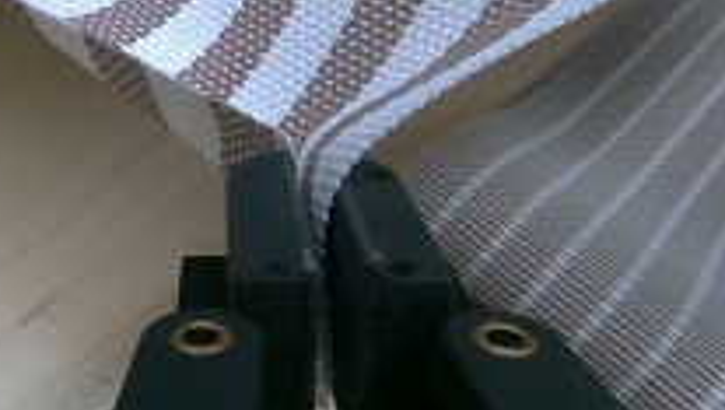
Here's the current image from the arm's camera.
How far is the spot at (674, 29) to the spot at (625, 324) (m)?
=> Best guess: 0.145 m.
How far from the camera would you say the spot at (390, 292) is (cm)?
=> I'd say 7.8 cm.
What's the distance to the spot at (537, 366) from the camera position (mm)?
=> Estimated at 72 mm.
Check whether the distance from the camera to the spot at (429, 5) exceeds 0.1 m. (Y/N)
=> Y
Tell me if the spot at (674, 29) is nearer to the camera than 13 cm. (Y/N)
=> N
